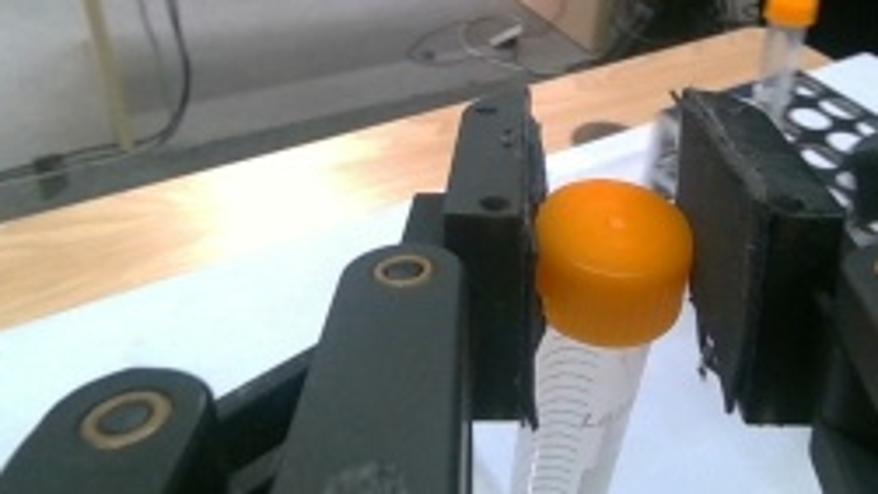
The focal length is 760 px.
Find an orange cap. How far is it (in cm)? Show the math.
Location: (613, 229)
Opposite edges: (613, 180), (613, 345)
Apparent span = 345 − 180 = 165 px
Actual span ≈ 2.0 cm
Depth = focal length × actual span ÷ apparent span = 760 × 2.0 ÷ 165 = 9.2 cm
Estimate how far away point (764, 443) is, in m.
0.299
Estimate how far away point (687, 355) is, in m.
0.332
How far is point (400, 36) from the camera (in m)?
2.070
